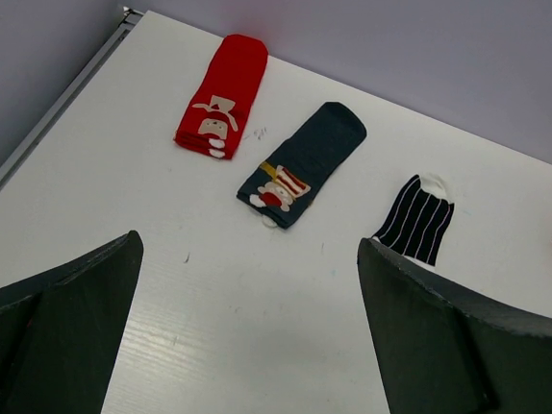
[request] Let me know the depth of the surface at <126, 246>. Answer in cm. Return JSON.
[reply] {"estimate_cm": 13.2}
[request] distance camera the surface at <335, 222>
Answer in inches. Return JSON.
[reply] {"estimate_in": 19.5}
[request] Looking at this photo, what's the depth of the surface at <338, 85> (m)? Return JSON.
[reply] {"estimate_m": 0.631}
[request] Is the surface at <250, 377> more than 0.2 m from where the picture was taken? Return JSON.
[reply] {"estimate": true}
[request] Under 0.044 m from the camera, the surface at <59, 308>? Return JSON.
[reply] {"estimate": false}
